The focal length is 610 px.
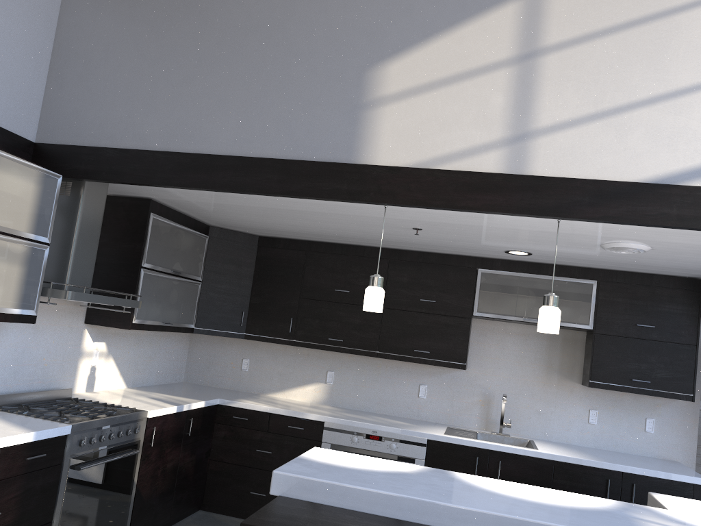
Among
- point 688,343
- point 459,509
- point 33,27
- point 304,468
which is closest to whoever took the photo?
point 459,509

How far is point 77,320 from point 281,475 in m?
2.37

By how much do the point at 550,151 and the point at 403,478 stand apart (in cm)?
167

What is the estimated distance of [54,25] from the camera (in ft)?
11.8

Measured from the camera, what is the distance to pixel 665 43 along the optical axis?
9.39ft

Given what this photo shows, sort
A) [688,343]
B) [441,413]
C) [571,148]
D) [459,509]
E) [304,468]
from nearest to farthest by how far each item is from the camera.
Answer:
[459,509] → [304,468] → [571,148] → [688,343] → [441,413]

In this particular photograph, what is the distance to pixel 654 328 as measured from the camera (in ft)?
14.9

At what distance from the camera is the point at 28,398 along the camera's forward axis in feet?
11.8

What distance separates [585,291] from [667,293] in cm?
58

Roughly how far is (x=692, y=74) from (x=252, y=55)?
2200 mm

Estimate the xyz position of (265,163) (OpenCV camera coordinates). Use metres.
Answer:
(-0.45, -0.57, 3.19)

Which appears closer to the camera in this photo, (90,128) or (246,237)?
(90,128)

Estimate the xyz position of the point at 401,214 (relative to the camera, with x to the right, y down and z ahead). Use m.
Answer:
(0.31, -0.35, 3.66)

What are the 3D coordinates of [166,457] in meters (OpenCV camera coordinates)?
(-1.26, 1.26, 4.13)

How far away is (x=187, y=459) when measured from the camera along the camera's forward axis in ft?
14.6

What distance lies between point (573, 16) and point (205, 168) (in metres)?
2.01

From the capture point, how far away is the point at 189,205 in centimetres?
429

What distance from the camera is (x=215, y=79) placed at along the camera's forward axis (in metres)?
3.35

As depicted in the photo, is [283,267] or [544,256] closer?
[544,256]

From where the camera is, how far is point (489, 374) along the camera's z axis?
5.08m

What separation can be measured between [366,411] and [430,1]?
335cm

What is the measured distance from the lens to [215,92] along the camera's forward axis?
11.0ft
